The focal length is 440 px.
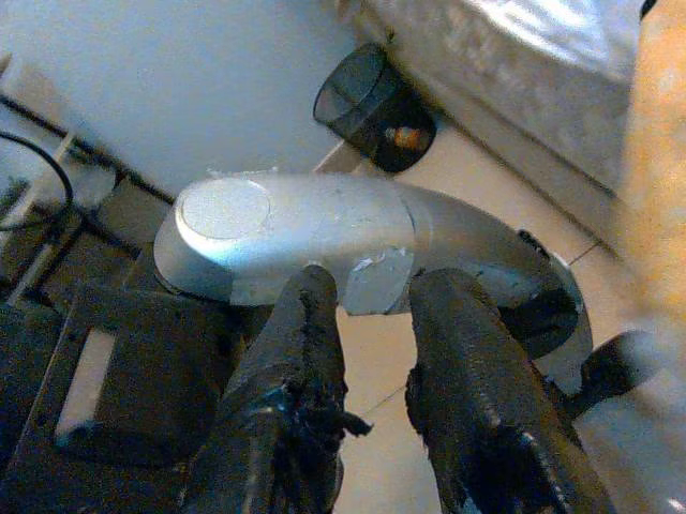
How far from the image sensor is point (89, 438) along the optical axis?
13.2 cm

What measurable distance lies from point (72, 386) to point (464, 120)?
942 millimetres

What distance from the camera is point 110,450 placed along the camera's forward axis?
13.3 centimetres

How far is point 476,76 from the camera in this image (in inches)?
23.28

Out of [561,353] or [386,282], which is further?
[561,353]

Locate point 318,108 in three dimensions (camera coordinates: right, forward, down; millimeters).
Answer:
(-68, 1151, -384)

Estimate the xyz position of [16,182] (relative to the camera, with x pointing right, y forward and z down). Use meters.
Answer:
(-0.763, 1.005, -0.165)

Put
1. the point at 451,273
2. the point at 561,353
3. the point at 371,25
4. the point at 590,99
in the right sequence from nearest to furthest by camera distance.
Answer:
the point at 451,273
the point at 590,99
the point at 561,353
the point at 371,25

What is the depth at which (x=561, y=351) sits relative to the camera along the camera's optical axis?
1.411 ft

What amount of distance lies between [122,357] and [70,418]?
0.025 metres

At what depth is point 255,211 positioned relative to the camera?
233 millimetres

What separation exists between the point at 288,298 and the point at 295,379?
0.026m

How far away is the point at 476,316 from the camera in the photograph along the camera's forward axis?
75mm

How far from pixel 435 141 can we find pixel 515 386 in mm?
1140

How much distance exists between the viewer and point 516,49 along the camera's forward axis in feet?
1.266

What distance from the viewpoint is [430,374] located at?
0.256ft

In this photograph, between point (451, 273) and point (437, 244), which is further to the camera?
point (437, 244)

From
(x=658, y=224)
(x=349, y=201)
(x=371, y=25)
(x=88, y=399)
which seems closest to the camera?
(x=88, y=399)

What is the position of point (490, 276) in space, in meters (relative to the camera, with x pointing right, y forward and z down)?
(0.113, 0.337, 0.018)

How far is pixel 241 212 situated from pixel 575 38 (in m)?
0.245

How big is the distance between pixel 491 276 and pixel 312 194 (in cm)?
16.3

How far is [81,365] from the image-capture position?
14.3cm

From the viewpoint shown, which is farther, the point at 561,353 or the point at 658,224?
the point at 561,353
